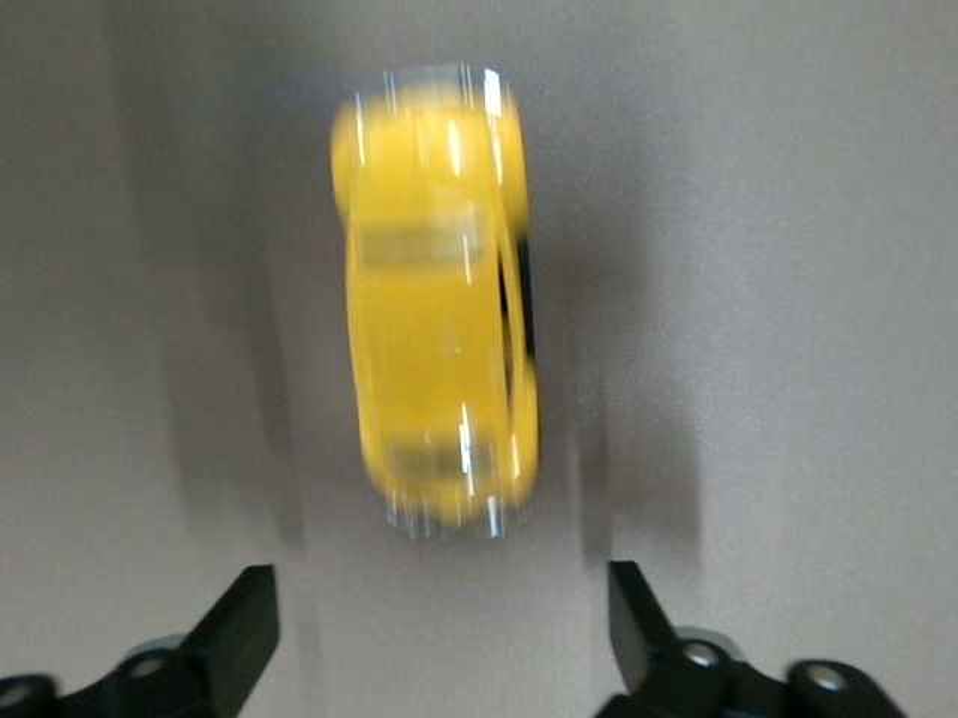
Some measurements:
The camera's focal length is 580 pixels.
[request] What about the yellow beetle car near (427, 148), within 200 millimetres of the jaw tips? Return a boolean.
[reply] true
